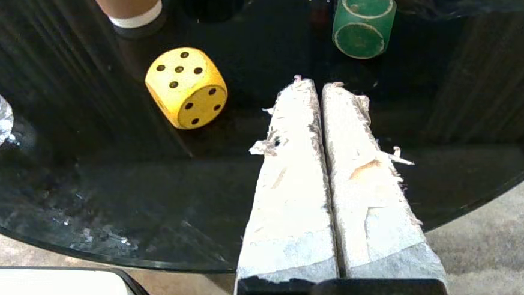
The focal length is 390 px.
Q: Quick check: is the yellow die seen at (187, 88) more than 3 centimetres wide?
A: yes
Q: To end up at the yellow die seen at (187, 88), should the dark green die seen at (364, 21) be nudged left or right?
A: left
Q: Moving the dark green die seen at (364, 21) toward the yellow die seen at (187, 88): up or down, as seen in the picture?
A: down
